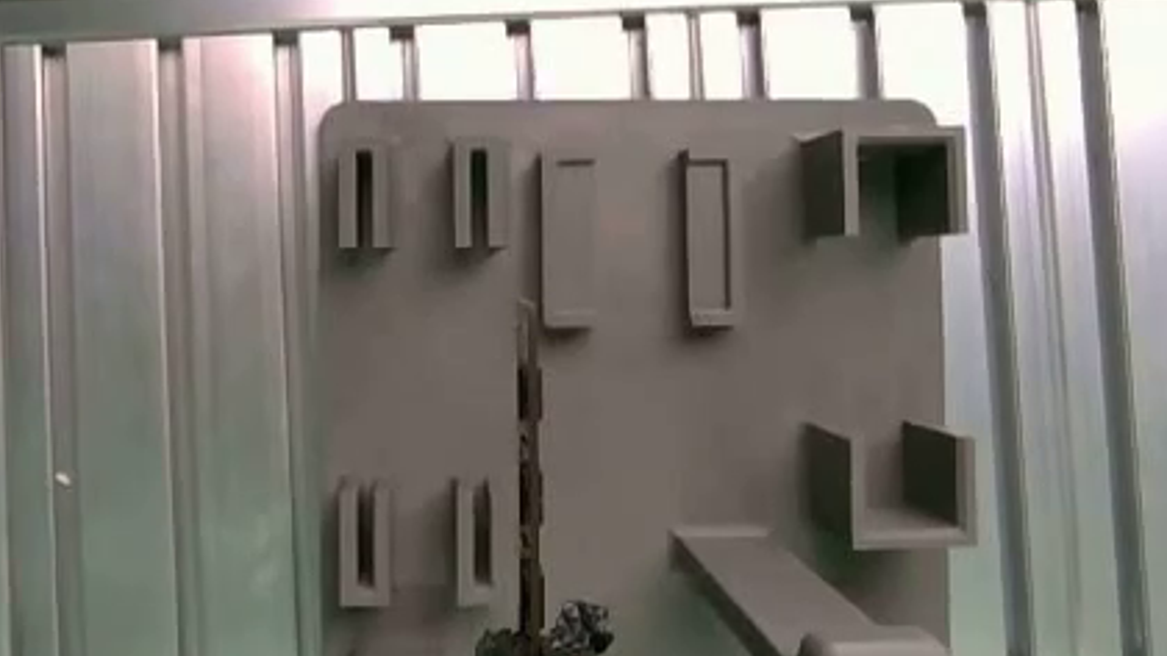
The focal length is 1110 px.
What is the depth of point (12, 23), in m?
0.37
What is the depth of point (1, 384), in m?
0.37
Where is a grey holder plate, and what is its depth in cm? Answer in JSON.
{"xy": [759, 479], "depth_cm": 36.2}
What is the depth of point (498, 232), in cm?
34.1
